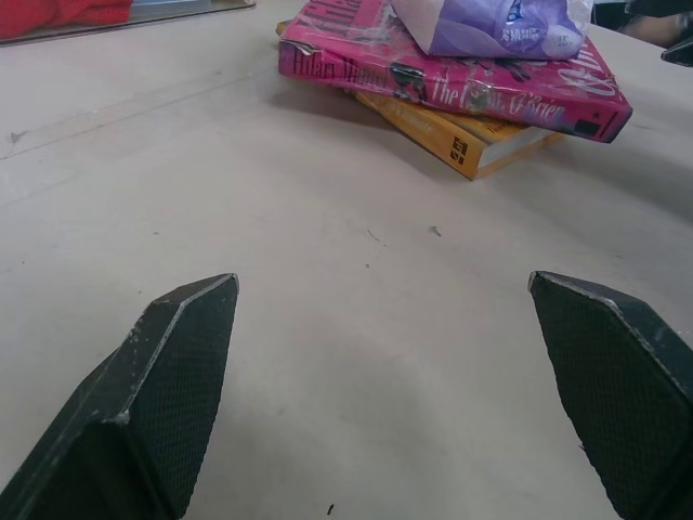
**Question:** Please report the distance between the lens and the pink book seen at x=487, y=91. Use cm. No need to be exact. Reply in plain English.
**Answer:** The estimated depth of the pink book seen at x=487, y=91 from the camera is 28 cm.

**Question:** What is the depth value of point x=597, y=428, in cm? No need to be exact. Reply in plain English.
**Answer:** Relative to the camera, point x=597, y=428 sits at a depth of 7 cm.

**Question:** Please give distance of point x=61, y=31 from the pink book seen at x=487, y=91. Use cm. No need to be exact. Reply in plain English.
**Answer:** The actual distance between point x=61, y=31 and the pink book seen at x=487, y=91 is close to 37 cm.

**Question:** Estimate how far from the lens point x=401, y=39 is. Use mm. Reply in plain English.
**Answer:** Relative to the camera, point x=401, y=39 sits at a depth of 322 mm.

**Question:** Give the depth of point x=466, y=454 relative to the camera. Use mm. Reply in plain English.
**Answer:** Seen from the camera, point x=466, y=454 lies at a depth of 146 mm.

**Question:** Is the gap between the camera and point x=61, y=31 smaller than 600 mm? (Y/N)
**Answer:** Y

